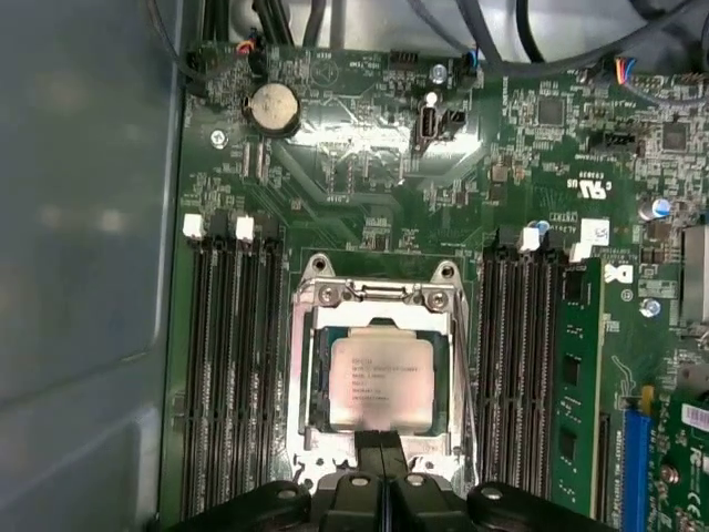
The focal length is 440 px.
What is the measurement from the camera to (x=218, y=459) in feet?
0.61

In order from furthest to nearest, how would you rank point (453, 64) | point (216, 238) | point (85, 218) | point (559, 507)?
point (453, 64), point (216, 238), point (85, 218), point (559, 507)

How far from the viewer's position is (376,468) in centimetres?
12.5

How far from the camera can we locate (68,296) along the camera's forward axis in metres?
0.12

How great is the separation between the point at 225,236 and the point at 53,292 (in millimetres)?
69

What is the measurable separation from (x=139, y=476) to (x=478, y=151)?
0.20 metres

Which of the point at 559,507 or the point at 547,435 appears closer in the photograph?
the point at 559,507

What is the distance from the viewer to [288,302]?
18.8 cm

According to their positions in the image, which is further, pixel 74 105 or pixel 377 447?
pixel 377 447

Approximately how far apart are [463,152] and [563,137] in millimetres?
46

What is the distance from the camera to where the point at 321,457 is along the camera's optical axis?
0.18 metres

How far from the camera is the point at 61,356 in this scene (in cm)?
11.8

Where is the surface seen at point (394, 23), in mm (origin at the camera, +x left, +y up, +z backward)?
(-20, 118, -208)

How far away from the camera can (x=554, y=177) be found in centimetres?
19.5

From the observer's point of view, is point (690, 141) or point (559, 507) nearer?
point (559, 507)

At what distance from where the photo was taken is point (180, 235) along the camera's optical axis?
0.19 m

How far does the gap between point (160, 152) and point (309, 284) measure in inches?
3.17

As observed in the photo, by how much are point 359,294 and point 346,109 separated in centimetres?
8.1

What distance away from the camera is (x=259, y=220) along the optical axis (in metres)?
0.19

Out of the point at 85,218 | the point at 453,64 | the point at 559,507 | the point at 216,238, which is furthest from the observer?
the point at 453,64

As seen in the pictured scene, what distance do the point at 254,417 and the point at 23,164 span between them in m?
0.13

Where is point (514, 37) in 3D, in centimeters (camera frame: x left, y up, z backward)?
(-7.8, 11.3, -21.0)

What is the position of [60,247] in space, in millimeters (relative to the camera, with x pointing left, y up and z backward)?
(77, 6, -115)
